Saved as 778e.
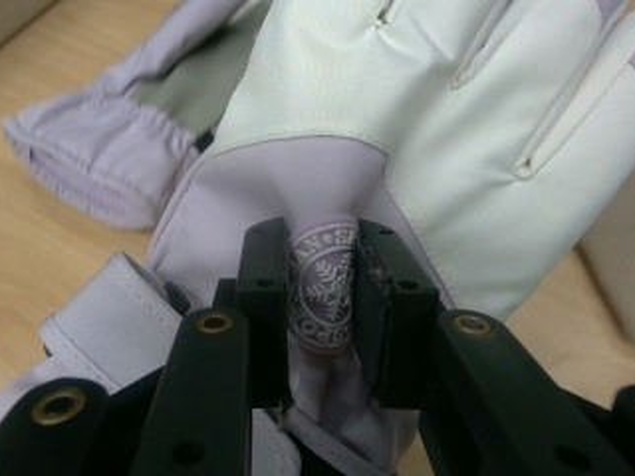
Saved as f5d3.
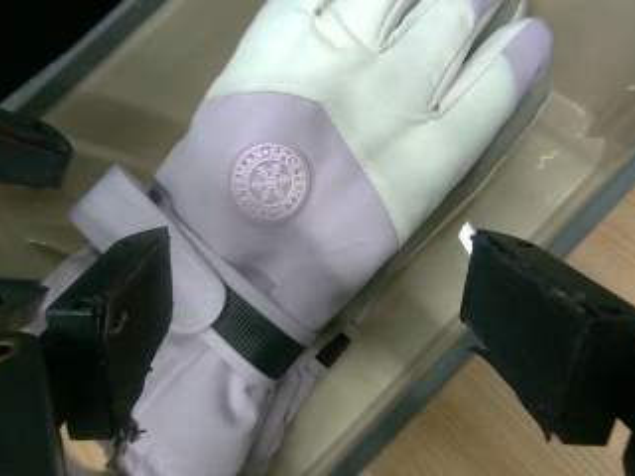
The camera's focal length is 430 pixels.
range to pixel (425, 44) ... 15.8 centimeters
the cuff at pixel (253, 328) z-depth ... 14.4 centimeters
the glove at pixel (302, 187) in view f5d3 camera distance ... 15.7 centimeters
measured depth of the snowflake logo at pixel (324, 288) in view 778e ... 9.6 centimeters
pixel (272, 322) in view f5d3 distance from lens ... 14.5 centimeters
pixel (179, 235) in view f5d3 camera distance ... 14.9 centimeters
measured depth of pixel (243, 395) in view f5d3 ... 14.2 centimeters
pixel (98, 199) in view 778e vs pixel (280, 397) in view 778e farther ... Pixel (98, 199) in view 778e
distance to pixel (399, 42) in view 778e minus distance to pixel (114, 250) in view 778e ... -13.9 centimeters
